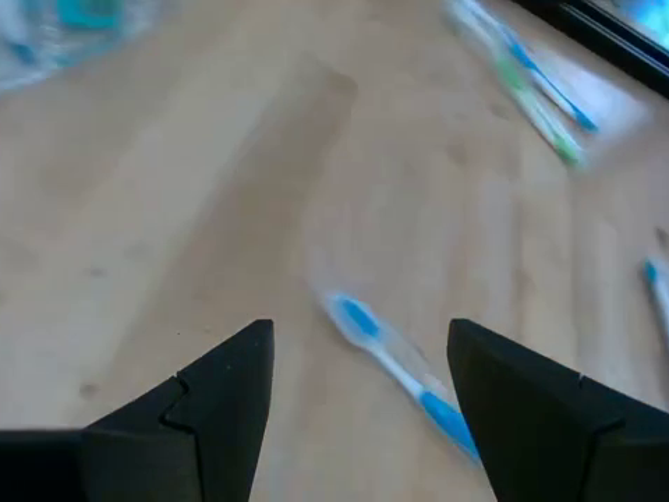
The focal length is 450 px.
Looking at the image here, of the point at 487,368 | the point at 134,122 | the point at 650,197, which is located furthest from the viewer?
the point at 650,197

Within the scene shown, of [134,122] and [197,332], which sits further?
[134,122]

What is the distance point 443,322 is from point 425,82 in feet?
0.67

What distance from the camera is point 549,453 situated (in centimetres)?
6.7

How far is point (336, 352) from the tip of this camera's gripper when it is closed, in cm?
11.0

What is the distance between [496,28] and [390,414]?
394mm

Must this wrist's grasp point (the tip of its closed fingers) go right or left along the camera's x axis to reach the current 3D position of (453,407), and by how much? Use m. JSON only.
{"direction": "right", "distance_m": 0.053}

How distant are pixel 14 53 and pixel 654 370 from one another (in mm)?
409

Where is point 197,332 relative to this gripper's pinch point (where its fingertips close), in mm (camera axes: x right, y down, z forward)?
(-65, 15, 83)

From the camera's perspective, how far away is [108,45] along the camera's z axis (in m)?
0.25

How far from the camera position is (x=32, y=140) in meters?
0.20

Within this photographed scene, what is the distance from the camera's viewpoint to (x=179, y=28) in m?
0.28

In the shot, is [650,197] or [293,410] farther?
[650,197]

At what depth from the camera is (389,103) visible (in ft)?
1.07

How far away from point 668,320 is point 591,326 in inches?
2.87

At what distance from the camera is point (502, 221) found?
31.3 centimetres

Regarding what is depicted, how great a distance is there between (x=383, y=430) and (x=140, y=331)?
0.381ft

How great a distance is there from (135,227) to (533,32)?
1.538ft

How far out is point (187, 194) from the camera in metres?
0.22

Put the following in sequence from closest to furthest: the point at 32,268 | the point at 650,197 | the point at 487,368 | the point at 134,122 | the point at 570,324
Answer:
1. the point at 487,368
2. the point at 32,268
3. the point at 134,122
4. the point at 570,324
5. the point at 650,197

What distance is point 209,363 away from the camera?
0.08 metres

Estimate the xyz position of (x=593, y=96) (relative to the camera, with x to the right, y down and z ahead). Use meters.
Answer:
(0.263, -0.157, 0.469)

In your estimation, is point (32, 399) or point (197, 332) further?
point (197, 332)

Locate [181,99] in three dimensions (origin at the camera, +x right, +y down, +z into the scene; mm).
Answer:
(-87, -86, 252)

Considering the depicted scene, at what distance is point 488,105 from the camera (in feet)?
1.25

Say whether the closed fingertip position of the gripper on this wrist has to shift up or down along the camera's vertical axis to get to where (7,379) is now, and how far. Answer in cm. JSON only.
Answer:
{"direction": "down", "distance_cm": 2.7}

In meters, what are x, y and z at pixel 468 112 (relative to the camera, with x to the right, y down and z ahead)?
(0.106, -0.110, 0.363)
